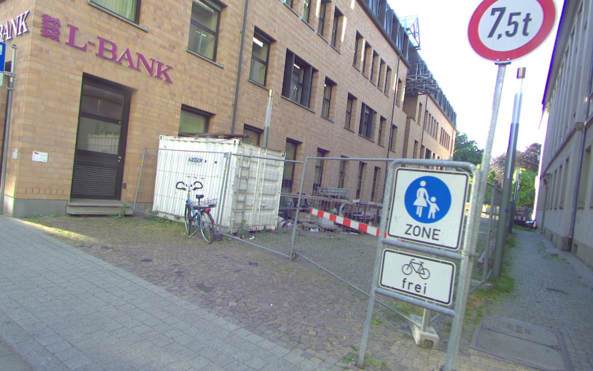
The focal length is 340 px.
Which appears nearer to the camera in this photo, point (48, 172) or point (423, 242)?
point (423, 242)

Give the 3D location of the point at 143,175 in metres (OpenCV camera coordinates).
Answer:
(-4.58, -0.28, 10.21)

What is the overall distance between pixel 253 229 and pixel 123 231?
3.23 metres

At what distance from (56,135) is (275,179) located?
563 cm

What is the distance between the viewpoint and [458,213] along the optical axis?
2.64 m

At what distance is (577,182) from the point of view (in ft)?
45.9

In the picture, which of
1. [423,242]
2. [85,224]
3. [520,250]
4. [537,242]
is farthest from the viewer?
[537,242]

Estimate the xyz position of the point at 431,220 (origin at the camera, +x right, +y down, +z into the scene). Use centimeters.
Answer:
(108, 27, 276)

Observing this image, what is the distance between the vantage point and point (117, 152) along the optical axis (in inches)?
448

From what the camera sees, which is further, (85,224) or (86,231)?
(85,224)

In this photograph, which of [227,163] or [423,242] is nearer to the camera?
[423,242]

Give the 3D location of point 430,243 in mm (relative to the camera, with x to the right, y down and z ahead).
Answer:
(1061, 441, 2716)

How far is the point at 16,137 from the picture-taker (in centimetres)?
784

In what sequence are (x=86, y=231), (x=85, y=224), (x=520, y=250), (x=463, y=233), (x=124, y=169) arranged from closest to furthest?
(x=463, y=233) → (x=86, y=231) → (x=85, y=224) → (x=124, y=169) → (x=520, y=250)

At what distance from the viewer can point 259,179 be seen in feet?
31.1

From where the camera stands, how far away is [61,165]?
841 centimetres

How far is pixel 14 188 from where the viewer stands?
7778mm

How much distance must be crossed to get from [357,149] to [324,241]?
14.3 metres

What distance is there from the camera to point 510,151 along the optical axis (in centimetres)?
771

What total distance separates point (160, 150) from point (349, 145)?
14.2m

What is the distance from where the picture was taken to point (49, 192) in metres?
8.22

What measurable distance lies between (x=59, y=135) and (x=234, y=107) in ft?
19.5

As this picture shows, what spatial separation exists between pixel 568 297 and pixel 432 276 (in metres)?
2.65
